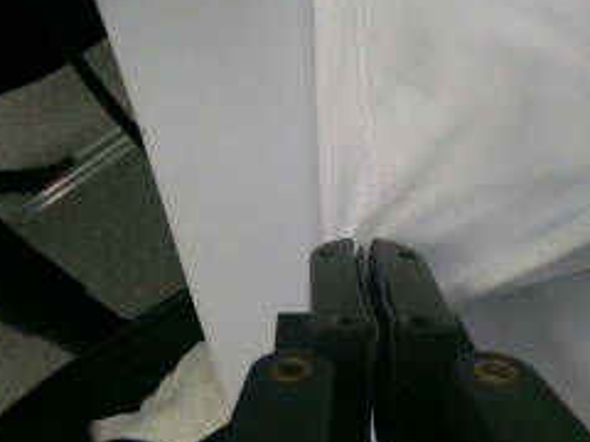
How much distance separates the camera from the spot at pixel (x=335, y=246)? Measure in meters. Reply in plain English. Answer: The camera sees the spot at pixel (x=335, y=246) at a depth of 0.106 m.
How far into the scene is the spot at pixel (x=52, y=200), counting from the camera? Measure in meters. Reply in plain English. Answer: Looking through the camera, the spot at pixel (x=52, y=200) is about 1.219 m away.
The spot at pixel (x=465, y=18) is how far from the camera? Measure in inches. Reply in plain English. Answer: The spot at pixel (x=465, y=18) lies at roughly 5.7 in from the camera.
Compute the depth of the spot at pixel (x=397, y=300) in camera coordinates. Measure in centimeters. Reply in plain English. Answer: The estimated depth of the spot at pixel (x=397, y=300) from the camera is 8.1 cm.
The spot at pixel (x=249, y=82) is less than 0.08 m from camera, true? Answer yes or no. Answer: no
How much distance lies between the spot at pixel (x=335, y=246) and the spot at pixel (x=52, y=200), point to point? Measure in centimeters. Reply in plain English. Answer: Straight-line distance, the spot at pixel (x=335, y=246) to the spot at pixel (x=52, y=200): 124.4 cm.
